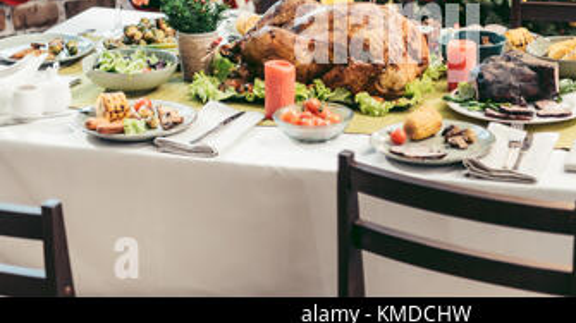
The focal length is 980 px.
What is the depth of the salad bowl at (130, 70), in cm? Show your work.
Opposite edges: (83, 71), (177, 67)
Real span parallel to the image plane ≈ 22.0 cm
Span in the image = √((177 - 83)² + (71 - 67)²) = 94 px
Distance = focal length × real span / span in the image = 980 × 22.0 / 94 = 229.4 cm
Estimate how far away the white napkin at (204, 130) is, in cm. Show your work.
Opposite edges: (153, 143), (263, 114)
Real span parallel to the image plane ≈ 23.1 cm
Span in the image = √((263 - 153)² + (143 - 114)²) = 114 px
Distance = focal length × real span / span in the image = 980 × 23.1 / 114 = 198.6 cm
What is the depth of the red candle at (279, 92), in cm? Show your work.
Opposite edges: (272, 60), (272, 117)
Real span parallel to the image plane ≈ 12.1 cm
Span in the image = 117 - 60 = 57 px
Distance = focal length × real span / span in the image = 980 × 12.1 / 57 = 208.0 cm
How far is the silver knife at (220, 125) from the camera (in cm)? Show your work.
Opposite edges: (191, 143), (242, 111)
Real span parallel to the image plane ≈ 12.7 cm
Span in the image = √((242 - 191)² + (143 - 111)²) = 60 px
Distance = focal length × real span / span in the image = 980 × 12.7 / 60 = 207.4 cm
